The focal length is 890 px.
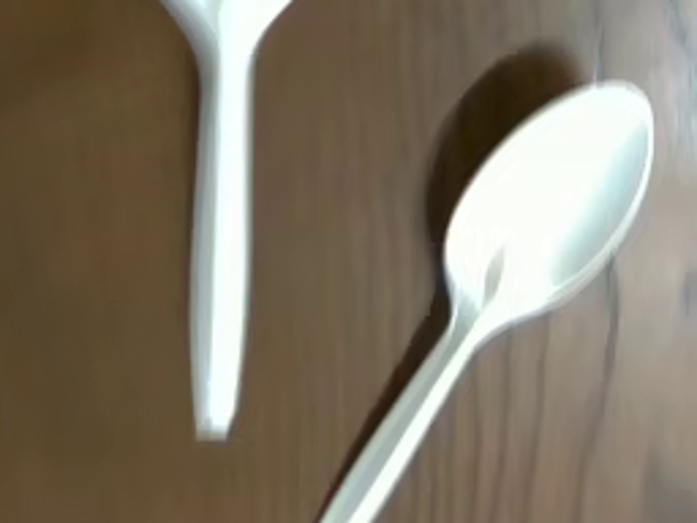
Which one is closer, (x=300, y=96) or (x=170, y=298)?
(x=300, y=96)

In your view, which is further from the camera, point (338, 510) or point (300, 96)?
point (338, 510)

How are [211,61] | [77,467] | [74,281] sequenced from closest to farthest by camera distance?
[211,61] → [74,281] → [77,467]

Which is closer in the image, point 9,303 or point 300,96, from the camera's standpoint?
point 300,96

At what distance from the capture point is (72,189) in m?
0.199

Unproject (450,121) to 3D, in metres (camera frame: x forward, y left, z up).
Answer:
(0.195, -0.023, 0.031)

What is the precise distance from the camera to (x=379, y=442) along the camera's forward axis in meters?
0.233

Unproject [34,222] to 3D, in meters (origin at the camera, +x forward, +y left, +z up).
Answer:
(0.202, 0.073, 0.009)

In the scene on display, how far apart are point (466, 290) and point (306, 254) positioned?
3.9 cm

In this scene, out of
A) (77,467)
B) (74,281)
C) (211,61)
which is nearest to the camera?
(211,61)

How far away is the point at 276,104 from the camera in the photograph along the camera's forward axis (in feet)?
0.630

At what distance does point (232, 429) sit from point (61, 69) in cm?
10.0

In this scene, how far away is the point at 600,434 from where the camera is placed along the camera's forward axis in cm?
23.6

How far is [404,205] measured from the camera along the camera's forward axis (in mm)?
204

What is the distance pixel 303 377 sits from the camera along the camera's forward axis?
0.224m

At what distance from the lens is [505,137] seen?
19.7 centimetres

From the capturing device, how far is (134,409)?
227mm

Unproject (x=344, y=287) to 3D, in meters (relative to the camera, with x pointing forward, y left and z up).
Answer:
(0.213, 0.001, -0.006)

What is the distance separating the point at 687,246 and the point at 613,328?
1.06 inches

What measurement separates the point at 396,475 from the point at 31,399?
0.096m

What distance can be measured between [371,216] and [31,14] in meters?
0.086

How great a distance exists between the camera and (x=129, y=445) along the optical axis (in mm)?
232

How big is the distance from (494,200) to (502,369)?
4.9 cm
